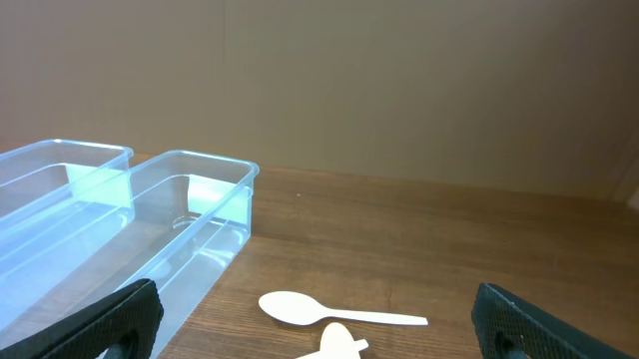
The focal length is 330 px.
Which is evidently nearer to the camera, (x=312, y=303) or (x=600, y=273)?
(x=312, y=303)

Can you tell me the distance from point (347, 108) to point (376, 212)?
0.20 meters

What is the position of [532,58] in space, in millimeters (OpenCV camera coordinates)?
(350, -194, 519)

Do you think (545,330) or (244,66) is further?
(244,66)

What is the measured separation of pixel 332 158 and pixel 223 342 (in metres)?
0.41

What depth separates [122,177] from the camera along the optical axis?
1.181ft

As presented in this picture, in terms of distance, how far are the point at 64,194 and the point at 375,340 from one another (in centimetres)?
33.6

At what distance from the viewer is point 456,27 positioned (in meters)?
0.51

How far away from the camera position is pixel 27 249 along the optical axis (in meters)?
0.29

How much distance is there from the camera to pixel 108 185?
0.35 m

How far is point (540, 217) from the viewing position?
1.767ft

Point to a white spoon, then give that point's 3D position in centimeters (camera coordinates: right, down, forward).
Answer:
[334,311], at (1.8, 13.2, 32.0)

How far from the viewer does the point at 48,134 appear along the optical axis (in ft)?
2.14

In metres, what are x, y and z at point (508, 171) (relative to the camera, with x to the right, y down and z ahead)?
(0.364, -0.014, 0.611)

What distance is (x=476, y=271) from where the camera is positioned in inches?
15.72

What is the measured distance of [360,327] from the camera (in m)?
0.31

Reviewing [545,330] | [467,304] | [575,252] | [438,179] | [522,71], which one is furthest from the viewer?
[438,179]

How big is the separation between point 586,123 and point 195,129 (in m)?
0.71
